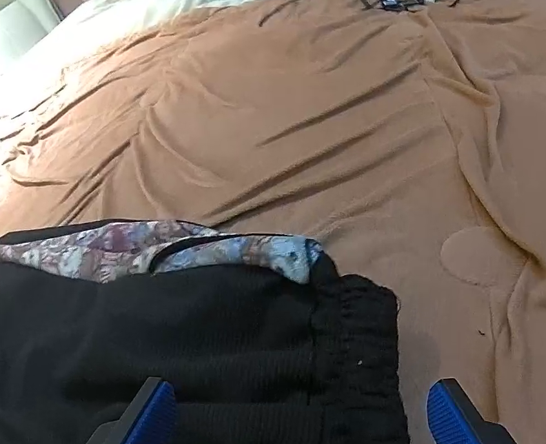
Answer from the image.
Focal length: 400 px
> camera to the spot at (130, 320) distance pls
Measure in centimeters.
Roughly 24.8 cm.
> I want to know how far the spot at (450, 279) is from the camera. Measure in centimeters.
About 23.6 cm.
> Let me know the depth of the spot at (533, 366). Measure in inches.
Close to 7.0 in.
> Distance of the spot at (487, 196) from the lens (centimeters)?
26.5 cm from the camera.
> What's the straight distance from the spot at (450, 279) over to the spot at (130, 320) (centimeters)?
Approximately 20.0 cm.
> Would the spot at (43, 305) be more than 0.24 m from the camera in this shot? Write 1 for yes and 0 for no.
1
